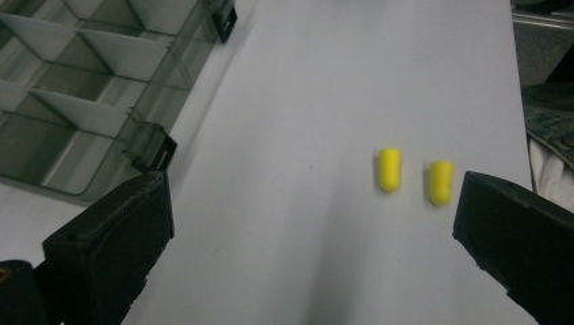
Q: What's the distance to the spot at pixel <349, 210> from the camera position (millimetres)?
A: 173 millimetres
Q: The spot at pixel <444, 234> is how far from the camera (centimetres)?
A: 16.5 centimetres
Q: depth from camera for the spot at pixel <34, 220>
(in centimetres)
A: 17.5 centimetres
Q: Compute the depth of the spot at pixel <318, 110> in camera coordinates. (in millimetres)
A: 202 millimetres
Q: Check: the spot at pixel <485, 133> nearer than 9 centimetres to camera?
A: no
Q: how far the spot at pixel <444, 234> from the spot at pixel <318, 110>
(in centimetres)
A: 10.9 centimetres
